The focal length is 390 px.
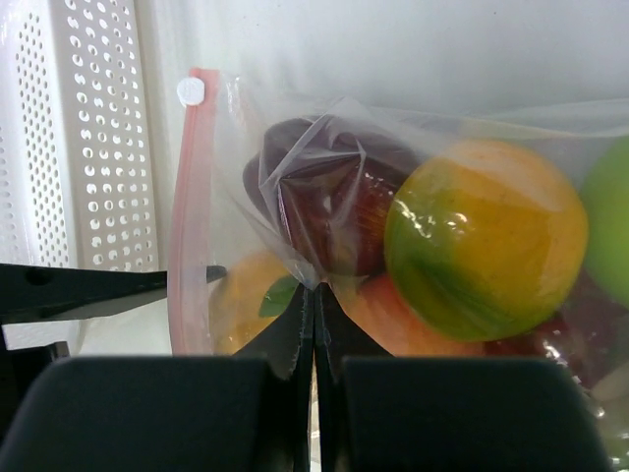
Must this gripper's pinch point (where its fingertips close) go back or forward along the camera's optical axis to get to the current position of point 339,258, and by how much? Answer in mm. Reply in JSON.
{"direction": "forward", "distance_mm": 23}

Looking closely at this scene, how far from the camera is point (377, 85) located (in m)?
0.229

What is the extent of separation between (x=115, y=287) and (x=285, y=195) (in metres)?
0.084

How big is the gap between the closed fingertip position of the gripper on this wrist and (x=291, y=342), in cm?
6.3

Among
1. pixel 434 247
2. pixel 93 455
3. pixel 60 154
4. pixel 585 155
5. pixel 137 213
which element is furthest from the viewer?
pixel 137 213

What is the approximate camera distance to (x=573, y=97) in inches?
7.33

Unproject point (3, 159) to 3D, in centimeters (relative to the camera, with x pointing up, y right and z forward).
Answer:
(8.3, -32.6, 39.4)

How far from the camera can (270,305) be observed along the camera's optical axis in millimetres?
175

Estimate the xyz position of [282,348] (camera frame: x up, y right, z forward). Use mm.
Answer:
(-23, -8, 83)

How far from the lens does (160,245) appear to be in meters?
0.311

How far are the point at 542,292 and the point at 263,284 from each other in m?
0.113

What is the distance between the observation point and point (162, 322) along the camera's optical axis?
0.327 metres

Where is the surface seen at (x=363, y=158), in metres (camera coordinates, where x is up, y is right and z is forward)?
(0.037, 0.020, 0.174)

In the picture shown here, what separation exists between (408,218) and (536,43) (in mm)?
127

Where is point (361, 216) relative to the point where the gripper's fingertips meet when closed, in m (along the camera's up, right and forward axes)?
(0.030, 0.021, 0.021)

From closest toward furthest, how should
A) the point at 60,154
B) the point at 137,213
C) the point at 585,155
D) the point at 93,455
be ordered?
1. the point at 93,455
2. the point at 585,155
3. the point at 60,154
4. the point at 137,213

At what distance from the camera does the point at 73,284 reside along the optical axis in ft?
0.502

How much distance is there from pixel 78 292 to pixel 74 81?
15.4 centimetres

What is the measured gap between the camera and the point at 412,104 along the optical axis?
0.724ft

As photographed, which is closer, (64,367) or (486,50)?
(64,367)

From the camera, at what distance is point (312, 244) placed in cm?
17.3

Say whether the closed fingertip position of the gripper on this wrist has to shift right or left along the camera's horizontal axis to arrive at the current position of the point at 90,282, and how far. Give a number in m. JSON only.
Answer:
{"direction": "left", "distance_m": 0.093}

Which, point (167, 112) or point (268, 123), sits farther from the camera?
point (167, 112)

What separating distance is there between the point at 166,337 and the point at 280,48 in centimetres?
24.6

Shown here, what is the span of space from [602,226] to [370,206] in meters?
0.091

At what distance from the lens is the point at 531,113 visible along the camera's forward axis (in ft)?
0.636

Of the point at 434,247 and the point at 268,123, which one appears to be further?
the point at 268,123
